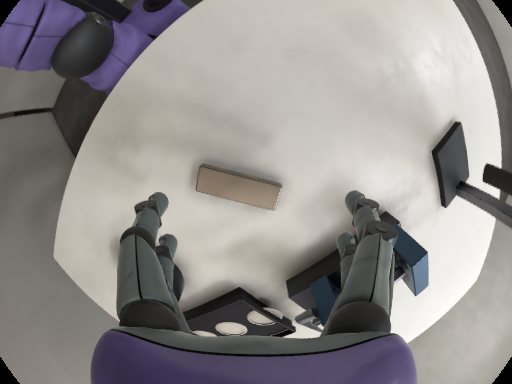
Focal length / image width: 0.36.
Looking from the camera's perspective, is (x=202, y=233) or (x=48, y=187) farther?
(x=48, y=187)

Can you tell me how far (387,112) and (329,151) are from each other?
97 millimetres

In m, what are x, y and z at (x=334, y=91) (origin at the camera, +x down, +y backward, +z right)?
(-0.108, -0.164, 0.084)

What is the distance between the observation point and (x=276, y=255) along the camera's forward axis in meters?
0.234

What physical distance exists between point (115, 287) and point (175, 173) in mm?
324

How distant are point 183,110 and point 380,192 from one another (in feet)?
0.850

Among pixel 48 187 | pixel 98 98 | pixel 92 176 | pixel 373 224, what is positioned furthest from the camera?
pixel 98 98

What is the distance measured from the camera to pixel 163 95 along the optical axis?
165 millimetres

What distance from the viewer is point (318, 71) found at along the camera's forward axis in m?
0.157

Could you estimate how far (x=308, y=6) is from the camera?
0.126 meters

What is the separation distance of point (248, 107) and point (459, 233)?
55.0 cm

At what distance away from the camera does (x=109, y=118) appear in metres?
0.169

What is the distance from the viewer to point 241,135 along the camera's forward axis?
18.2 centimetres

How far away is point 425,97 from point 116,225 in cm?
49.6

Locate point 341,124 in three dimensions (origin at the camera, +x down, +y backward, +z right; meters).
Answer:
(-0.074, -0.177, 0.094)

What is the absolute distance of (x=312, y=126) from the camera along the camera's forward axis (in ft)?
0.586

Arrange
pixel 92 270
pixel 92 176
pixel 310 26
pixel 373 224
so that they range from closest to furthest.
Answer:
pixel 373 224
pixel 310 26
pixel 92 176
pixel 92 270

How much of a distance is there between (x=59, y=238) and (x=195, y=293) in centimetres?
36.8

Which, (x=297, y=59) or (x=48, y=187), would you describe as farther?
(x=48, y=187)

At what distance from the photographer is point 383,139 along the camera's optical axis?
0.592 feet

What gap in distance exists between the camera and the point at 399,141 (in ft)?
0.591

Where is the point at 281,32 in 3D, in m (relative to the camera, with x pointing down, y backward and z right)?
(-0.170, -0.142, 0.027)

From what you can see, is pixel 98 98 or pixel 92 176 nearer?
pixel 92 176
